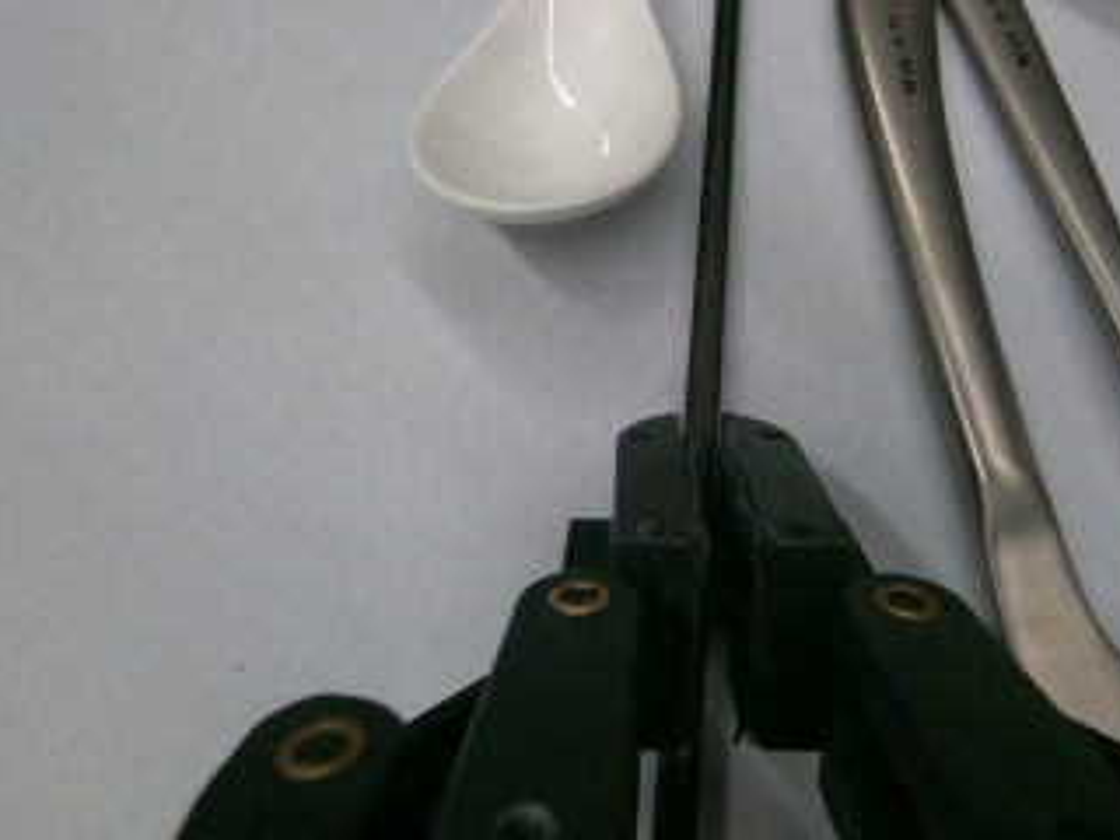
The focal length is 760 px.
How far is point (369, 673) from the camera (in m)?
0.105
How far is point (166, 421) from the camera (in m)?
0.122
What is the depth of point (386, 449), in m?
0.117
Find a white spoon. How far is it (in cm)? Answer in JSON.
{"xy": [544, 134], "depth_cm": 12.6}
